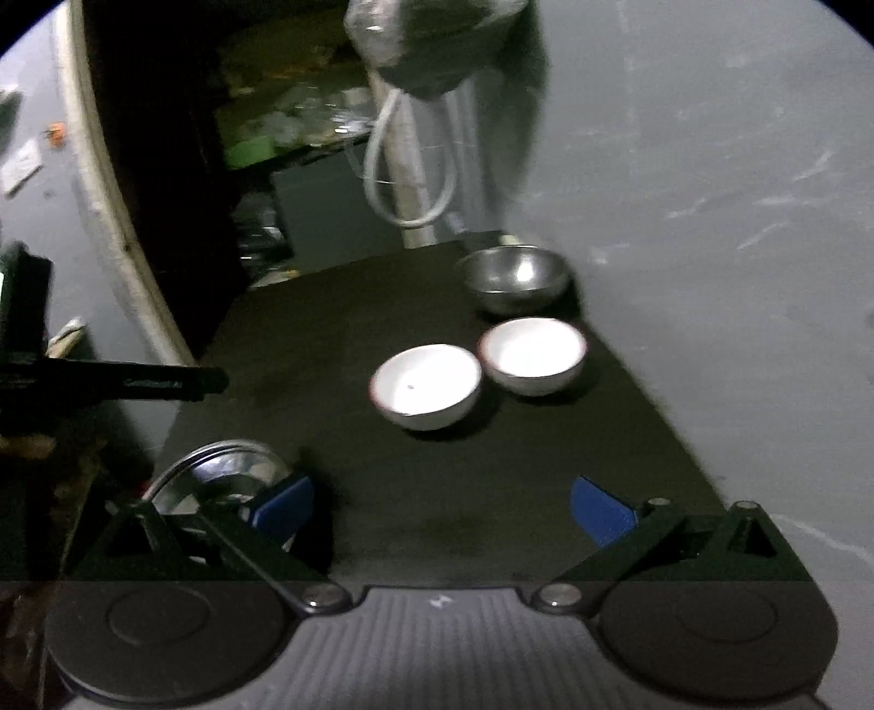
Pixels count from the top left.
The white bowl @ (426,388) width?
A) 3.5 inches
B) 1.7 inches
A)
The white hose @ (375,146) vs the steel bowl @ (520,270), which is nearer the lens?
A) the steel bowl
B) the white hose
A)
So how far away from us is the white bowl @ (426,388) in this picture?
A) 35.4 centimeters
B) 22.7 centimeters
A)
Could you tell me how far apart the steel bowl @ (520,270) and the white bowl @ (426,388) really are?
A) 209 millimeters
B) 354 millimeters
A)
